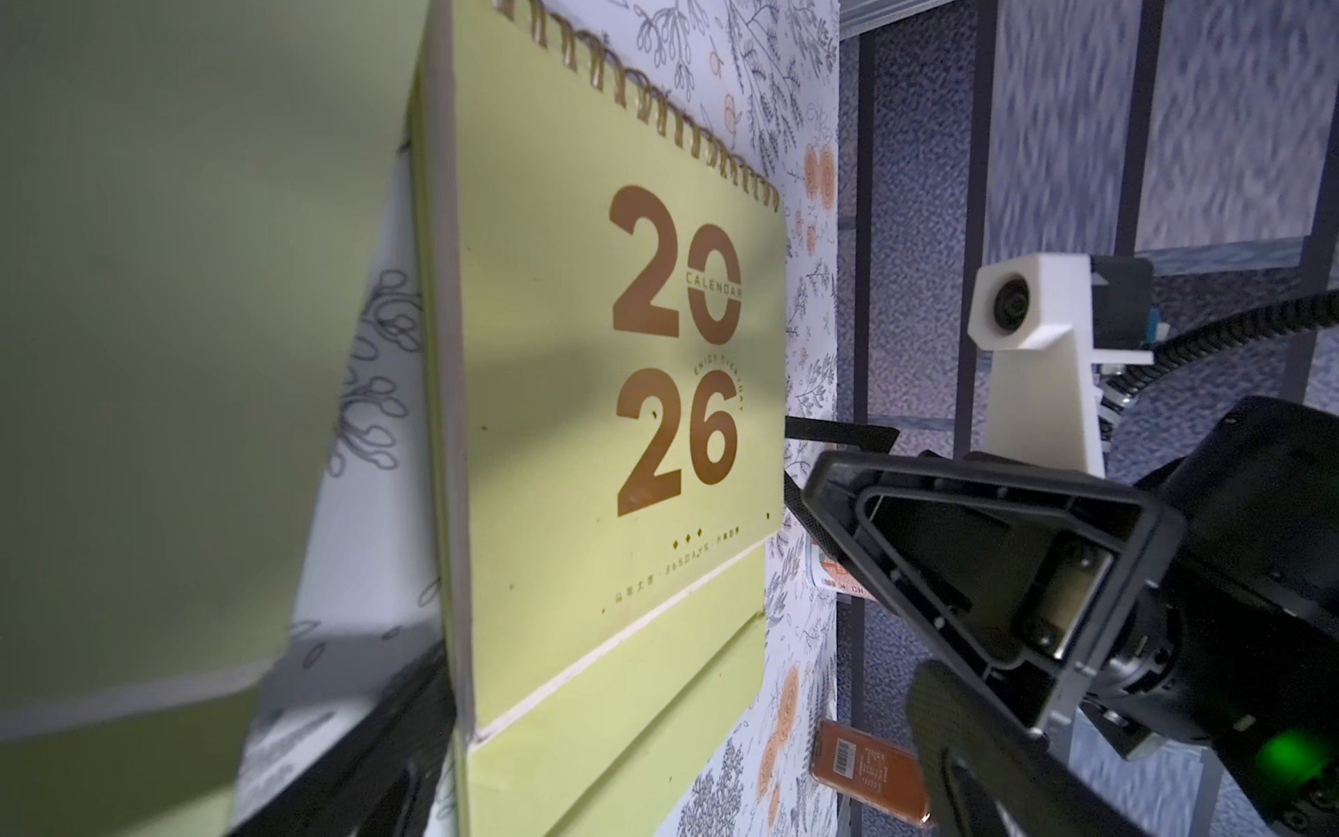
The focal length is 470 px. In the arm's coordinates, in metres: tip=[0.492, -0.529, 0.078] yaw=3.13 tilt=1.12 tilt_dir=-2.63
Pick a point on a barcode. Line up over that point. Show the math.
Barcode: at (844, 765)
Going straight down, the gripper lands at: (566, 647)
Gap right in the image ≈ 0.305 m
Gap up in the image ≈ -0.208 m
Image right, in the arm's axes = (cos(yaw), sin(yaw)) = (cos(3.13), sin(3.13)) = (-1.000, 0.012)
Image up, in the arm's axes = (-sin(yaw), cos(yaw)) = (-0.012, -1.000)
Move = gap right × image right + gap up × image up = 0.305 × (-1.000, 0.012) + (-0.208) × (-0.012, -1.000) = (-0.303, 0.212) m
New position = tip + move = (0.492, -0.529) + (-0.303, 0.212) = (0.189, -0.317) m
Length of the move = √((-0.303)² + 0.212²) = 0.370 m
Lined up already (within 0.02 m)? 0.370 ≥ 0.02, so no
